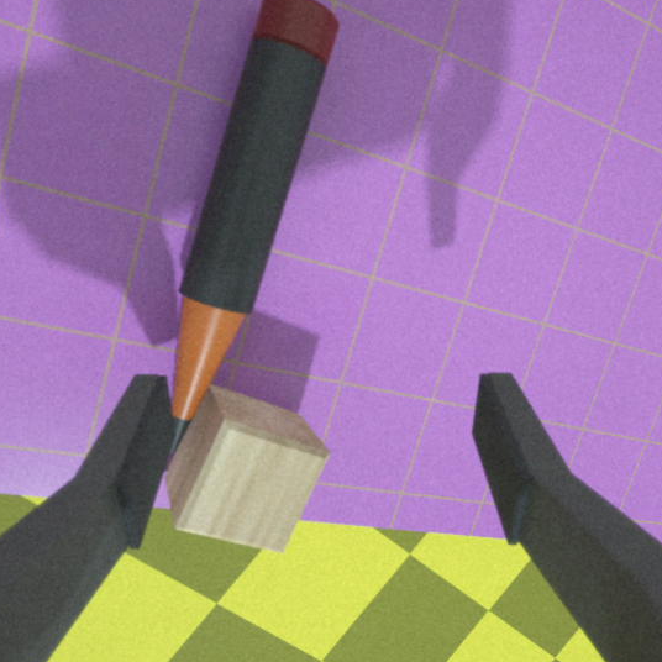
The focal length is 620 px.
What's the distance from my viewpoint to the marker near column 248, row 187?
Approx. 4.8 in
From this vantage point, how far off is the spot at column 62, row 20?
Approx. 4.7 in
camera to the block near column 243, row 471 distance pls
Approx. 5.0 in
Does the spot at column 305, row 129 sit beyond the 9.7 in mark from the camera? Yes or no?
No
camera to the spot at column 31, row 27 longer than camera to the spot at column 619, row 327? Yes or no?
No
Which lies at the greater depth: the spot at column 444, row 304 or the spot at column 209, row 304?
The spot at column 444, row 304
How far away from the viewer does the spot at column 88, row 210 sit?
Approx. 5.0 in
